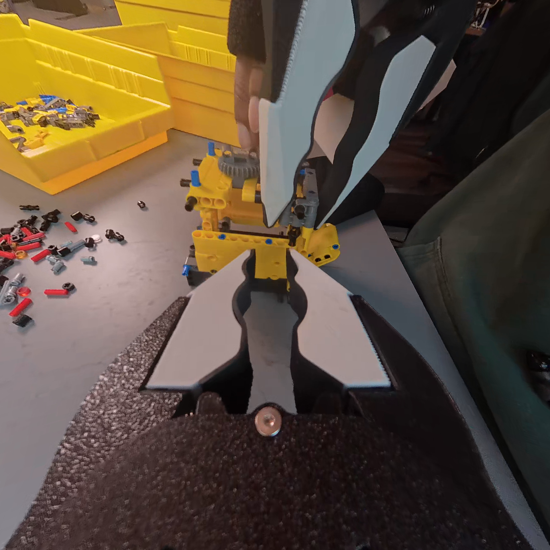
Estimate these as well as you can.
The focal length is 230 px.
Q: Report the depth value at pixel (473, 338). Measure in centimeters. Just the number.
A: 18.9
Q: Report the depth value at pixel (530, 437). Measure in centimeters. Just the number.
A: 14.8
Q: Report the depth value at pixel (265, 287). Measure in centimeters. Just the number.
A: 21.5
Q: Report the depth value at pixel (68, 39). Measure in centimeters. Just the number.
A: 34.0
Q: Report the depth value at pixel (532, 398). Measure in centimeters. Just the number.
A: 15.2
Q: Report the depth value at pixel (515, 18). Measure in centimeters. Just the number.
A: 102.0
